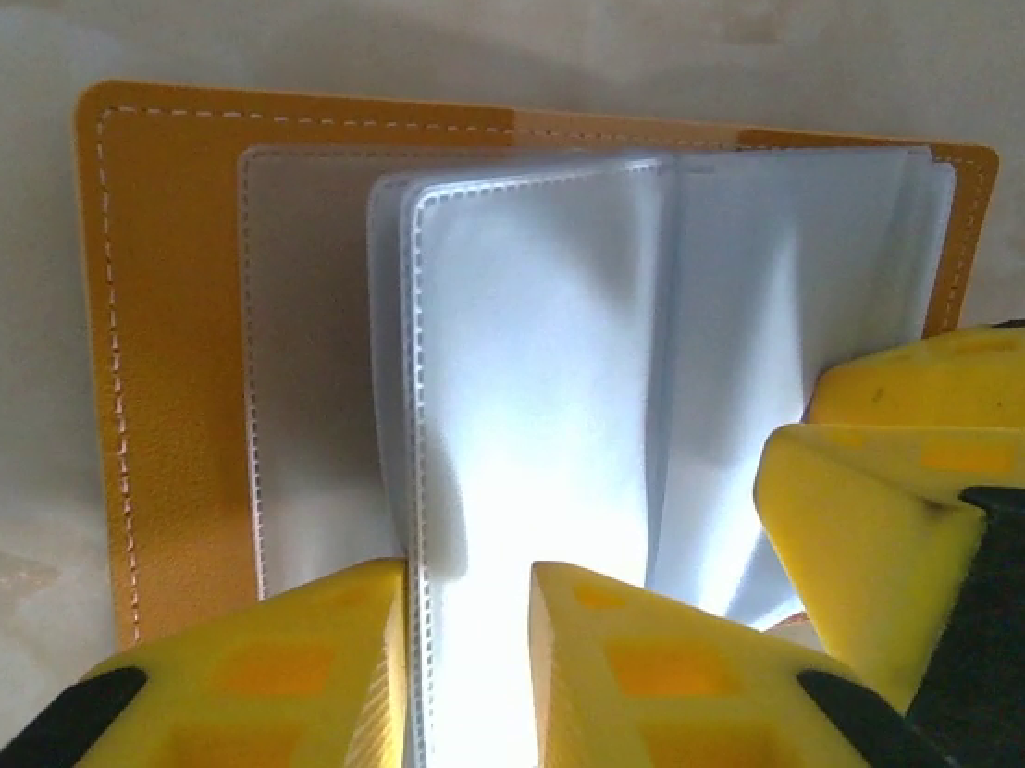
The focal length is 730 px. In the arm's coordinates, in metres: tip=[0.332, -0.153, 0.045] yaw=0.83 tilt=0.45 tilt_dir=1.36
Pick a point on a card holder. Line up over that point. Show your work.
Card holder: pixel (598, 328)
Spot straight below the gripper: (452, 568)
Offset right in the picture ≈ 0.025 m
Offset up in the picture ≈ 0.030 m
Picture right, in the arm's axes = (cos(yaw), sin(yaw)) = (cos(0.83), sin(0.83)) = (0.675, 0.738)
Picture up, in the arm's axes = (-sin(yaw), cos(yaw)) = (-0.738, 0.675)
Move = offset right · picture right + offset up · picture up = 0.025 · (0.675, 0.738) + 0.030 · (-0.738, 0.675) = (-0.005, 0.039) m
Target = tip + move = (0.332, -0.153) + (-0.005, 0.039) = (0.327, -0.114) m
Distance to move = √((-0.005)² + 0.039²) = 0.039 m
Lined up already (within 0.02 m)? 0.039 ≥ 0.02, so no
